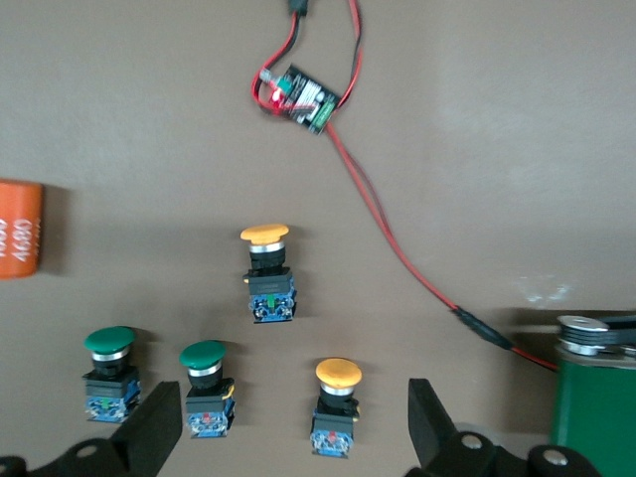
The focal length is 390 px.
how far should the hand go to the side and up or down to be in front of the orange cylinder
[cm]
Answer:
left: 23.2, up: 8.5
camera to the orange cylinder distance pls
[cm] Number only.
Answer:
30.8
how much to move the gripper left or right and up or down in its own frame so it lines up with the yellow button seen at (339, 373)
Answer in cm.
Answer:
right: 2.5, down: 6.1
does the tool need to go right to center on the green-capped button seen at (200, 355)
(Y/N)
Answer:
N
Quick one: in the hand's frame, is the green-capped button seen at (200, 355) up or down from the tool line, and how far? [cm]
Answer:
down: 4.8
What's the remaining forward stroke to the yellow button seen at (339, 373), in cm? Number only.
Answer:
15.4
